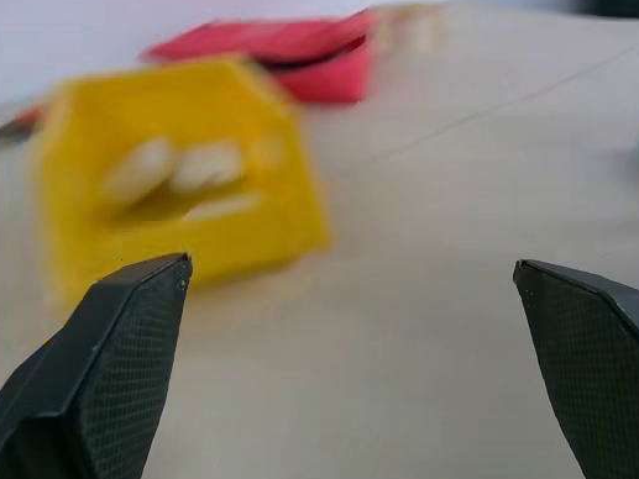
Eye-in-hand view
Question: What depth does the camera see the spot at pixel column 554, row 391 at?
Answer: Roughly 0.085 m

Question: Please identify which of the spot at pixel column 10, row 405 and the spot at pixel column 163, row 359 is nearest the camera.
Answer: The spot at pixel column 10, row 405

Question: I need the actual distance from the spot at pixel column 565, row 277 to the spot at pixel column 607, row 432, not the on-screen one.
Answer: Roughly 0.026 m

